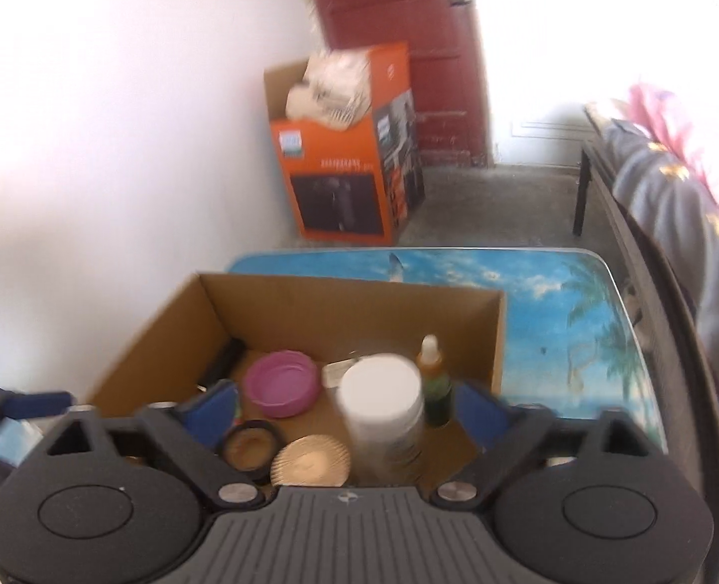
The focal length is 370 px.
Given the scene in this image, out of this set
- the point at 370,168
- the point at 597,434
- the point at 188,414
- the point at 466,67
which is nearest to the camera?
the point at 597,434

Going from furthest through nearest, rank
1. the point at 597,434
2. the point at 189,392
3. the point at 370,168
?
the point at 370,168
the point at 189,392
the point at 597,434

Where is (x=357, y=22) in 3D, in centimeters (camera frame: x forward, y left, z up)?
(153.6, 0.1, 135.2)

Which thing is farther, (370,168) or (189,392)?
(370,168)

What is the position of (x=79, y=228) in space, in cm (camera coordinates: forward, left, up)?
(71.5, 67.4, 15.6)

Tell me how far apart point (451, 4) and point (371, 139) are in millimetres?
961

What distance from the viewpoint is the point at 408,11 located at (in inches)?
55.98

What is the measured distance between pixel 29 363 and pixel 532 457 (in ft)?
3.133

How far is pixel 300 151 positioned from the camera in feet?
4.191

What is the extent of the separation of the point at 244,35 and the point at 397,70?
0.607 meters

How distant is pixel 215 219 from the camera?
1.177m

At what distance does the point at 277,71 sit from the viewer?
1.188 metres

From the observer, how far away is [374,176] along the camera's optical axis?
48.39 inches

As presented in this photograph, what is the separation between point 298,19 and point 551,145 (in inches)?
55.04

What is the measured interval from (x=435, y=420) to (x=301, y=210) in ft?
4.220

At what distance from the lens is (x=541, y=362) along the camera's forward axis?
1.092ft

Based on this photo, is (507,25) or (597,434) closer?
(597,434)

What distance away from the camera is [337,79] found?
118.0 cm

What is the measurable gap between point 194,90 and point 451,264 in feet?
3.355

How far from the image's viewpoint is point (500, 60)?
1447 millimetres

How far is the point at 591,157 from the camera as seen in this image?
94.9cm

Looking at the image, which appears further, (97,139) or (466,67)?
(466,67)

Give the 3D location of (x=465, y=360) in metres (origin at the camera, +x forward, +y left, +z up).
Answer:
(0.317, -0.093, -0.060)
